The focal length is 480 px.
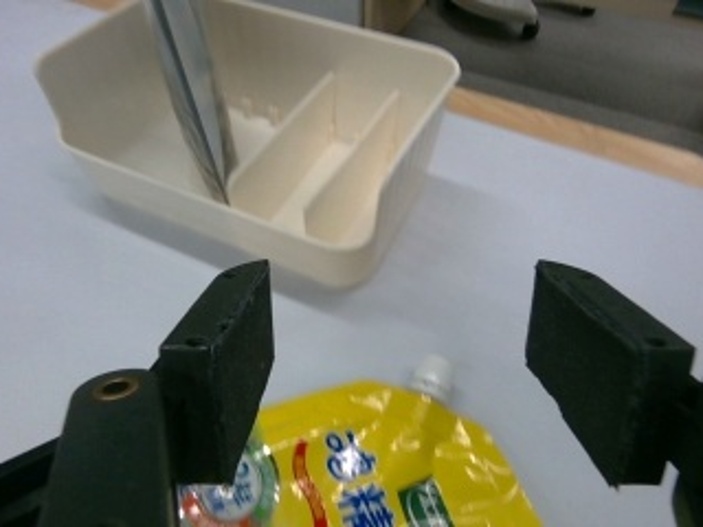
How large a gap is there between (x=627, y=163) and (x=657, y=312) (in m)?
0.168

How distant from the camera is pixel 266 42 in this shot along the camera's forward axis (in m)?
0.341

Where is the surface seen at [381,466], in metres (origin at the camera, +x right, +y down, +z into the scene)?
(0.014, 0.094, 0.219)

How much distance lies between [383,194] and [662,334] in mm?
171

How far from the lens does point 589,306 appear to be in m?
0.080

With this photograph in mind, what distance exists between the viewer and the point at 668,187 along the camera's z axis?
349 mm

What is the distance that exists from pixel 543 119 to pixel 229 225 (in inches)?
12.35

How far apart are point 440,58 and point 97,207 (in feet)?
0.824

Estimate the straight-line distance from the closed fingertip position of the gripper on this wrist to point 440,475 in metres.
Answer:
0.144

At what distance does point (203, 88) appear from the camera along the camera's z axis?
9.23 inches

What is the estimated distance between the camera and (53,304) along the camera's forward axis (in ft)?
0.940

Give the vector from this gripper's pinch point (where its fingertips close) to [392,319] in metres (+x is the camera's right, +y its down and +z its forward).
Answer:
(0.013, 0.026, 0.168)

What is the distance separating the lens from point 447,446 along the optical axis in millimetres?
225

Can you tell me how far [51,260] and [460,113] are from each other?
348 millimetres

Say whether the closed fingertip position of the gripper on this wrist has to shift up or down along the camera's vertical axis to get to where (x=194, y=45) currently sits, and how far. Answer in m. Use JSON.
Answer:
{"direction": "up", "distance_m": 0.109}

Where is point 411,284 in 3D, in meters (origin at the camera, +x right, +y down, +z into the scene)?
(0.037, 0.013, 0.295)

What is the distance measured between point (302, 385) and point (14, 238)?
222 mm

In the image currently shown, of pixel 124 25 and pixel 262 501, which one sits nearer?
pixel 262 501

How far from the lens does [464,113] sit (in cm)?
43.9

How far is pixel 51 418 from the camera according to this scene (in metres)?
0.244

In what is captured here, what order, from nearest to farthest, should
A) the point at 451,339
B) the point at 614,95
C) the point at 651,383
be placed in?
the point at 651,383 < the point at 451,339 < the point at 614,95

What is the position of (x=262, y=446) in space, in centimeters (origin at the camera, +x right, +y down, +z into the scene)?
(-4.0, 8.3, 21.7)

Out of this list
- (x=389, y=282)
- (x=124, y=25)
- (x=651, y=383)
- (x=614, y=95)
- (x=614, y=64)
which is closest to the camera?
(x=651, y=383)

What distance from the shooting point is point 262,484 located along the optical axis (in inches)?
8.17

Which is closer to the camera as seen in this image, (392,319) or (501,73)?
(392,319)

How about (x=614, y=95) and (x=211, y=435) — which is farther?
(x=614, y=95)

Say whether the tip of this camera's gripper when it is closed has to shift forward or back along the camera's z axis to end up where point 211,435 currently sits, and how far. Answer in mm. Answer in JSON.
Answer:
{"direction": "back", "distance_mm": 41}
